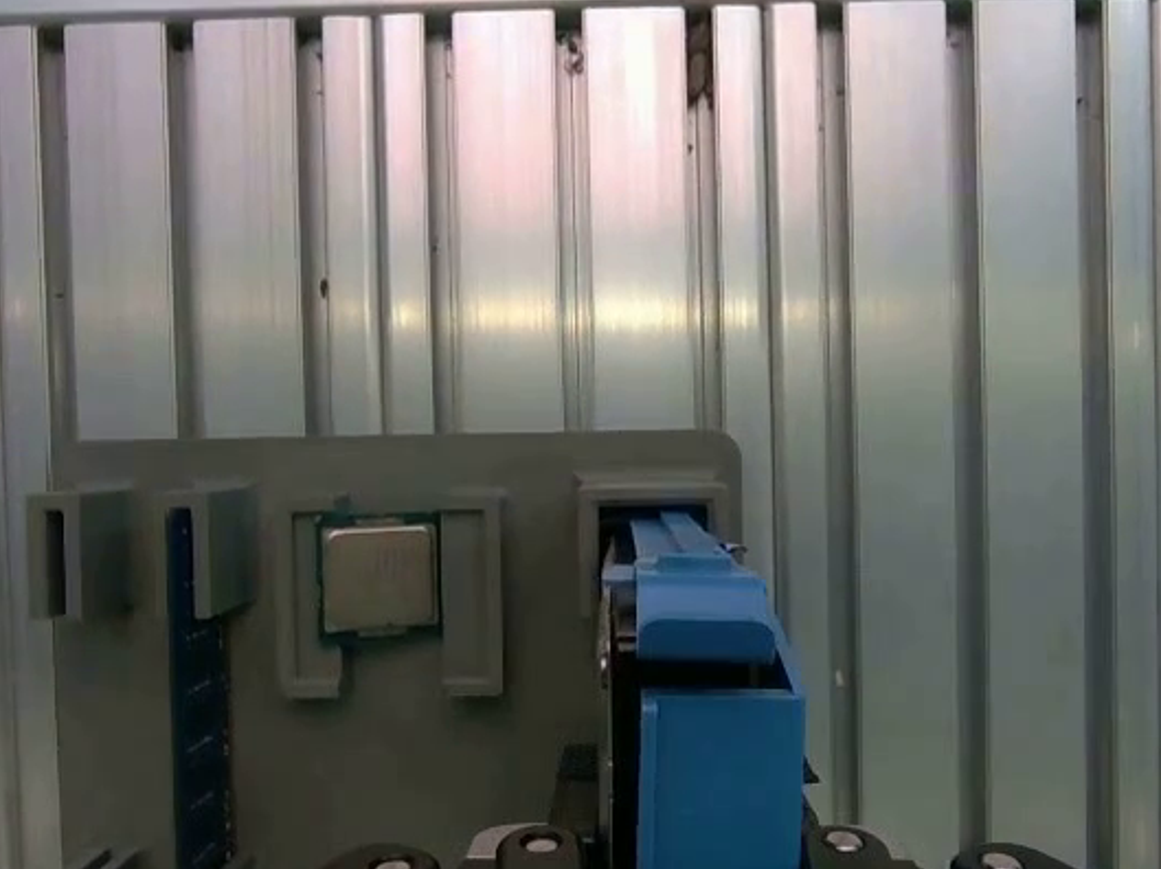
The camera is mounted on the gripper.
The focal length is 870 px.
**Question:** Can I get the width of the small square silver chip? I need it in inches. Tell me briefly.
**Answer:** That'd be about 1.2in.

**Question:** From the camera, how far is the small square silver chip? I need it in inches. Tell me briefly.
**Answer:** It's roughly 9.8in from the lens.

